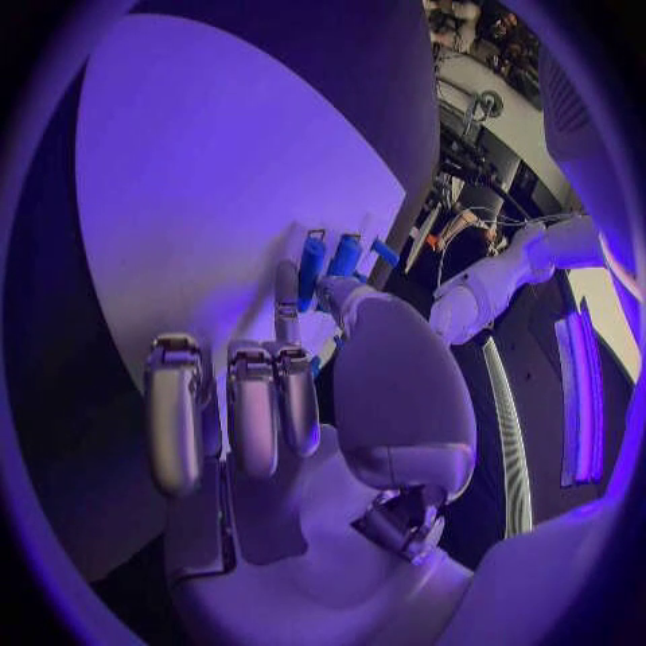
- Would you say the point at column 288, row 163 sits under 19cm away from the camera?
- Yes.
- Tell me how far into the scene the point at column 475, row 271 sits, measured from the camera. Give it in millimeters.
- 313mm, roughly.
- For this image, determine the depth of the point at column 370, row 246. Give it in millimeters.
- Looks like 254mm.
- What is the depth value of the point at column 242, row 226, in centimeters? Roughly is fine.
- About 9cm.
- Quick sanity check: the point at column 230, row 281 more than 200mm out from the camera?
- No.
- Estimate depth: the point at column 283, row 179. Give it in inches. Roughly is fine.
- Close to 3in.
